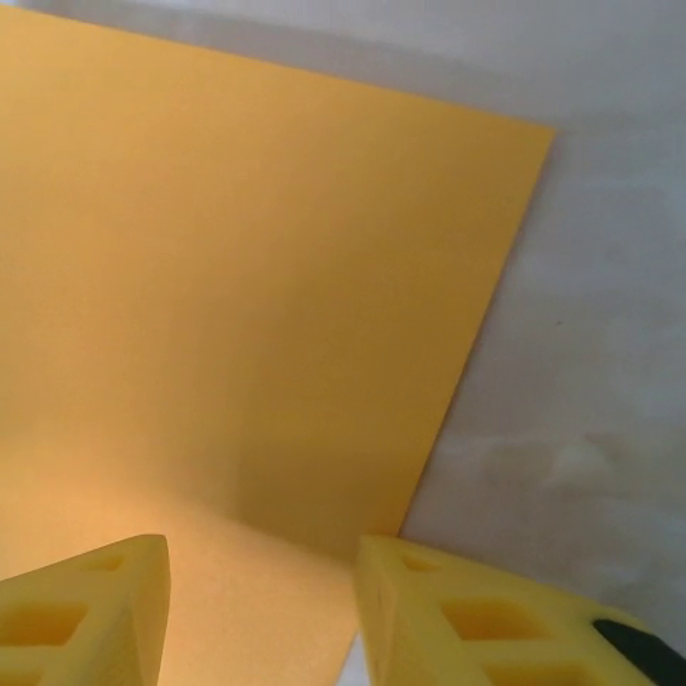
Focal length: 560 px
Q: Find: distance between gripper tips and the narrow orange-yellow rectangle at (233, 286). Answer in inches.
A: 1.8
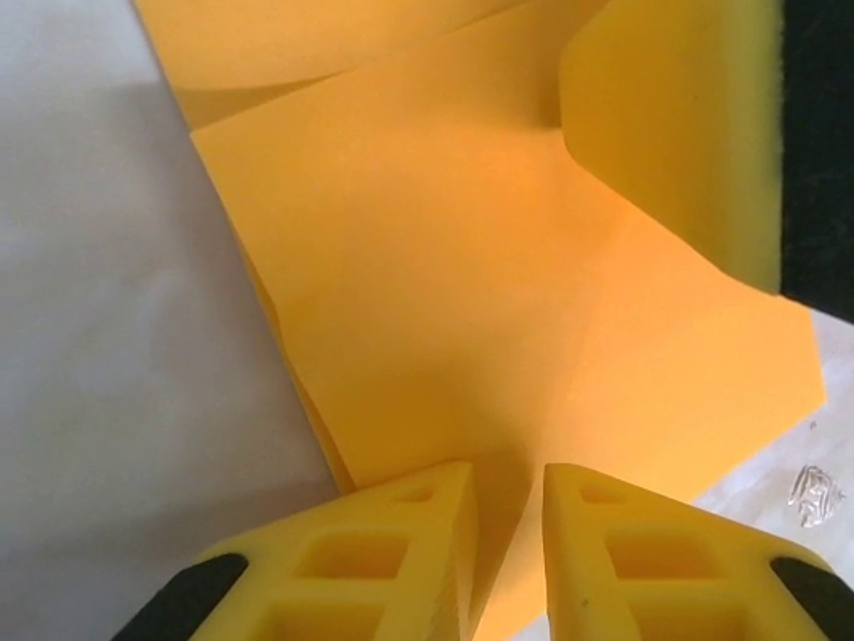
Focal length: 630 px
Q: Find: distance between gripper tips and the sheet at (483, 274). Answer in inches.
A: 1.3
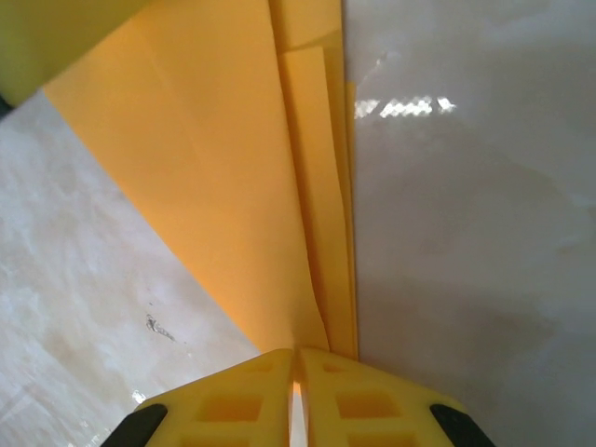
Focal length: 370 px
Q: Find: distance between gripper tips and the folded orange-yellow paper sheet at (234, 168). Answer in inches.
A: 2.1
